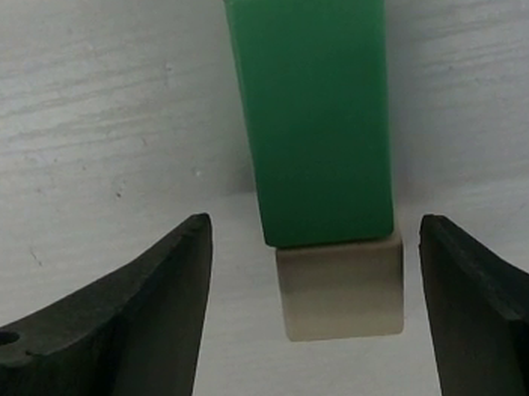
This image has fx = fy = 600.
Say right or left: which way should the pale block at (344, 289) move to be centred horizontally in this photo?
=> left
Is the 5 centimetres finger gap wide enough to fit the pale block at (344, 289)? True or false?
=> true
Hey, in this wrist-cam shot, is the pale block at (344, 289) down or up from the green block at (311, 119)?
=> down
